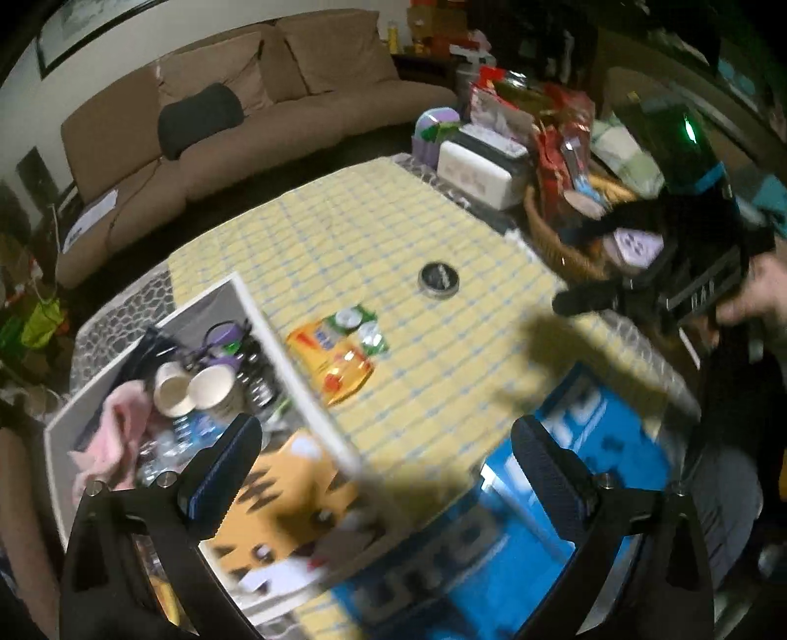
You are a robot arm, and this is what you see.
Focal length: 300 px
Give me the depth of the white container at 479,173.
Approximately 47.5 centimeters.
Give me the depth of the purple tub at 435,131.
Approximately 54.6 centimeters.
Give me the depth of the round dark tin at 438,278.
Approximately 41.1 centimeters.
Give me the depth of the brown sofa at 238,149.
Approximately 81.8 centimeters.
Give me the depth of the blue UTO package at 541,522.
Approximately 19.8 centimeters.
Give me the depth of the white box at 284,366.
Approximately 24.3 centimeters.
